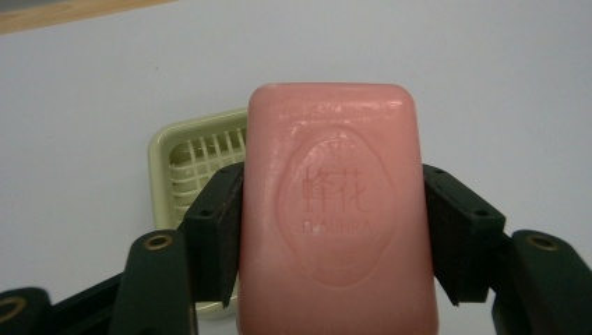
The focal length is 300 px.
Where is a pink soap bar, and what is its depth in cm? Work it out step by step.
Pixel: (335, 275)
Opposite edges: (243, 209), (425, 209)
Span in the image = 425 - 243 = 182 px
Actual span ≈ 4.8 cm
Distance = focal length · actual span / span in the image = 300 · 4.8 / 182 = 7.9 cm
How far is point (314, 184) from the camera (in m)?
0.08
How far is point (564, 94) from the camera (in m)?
0.27
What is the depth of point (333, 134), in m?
0.08
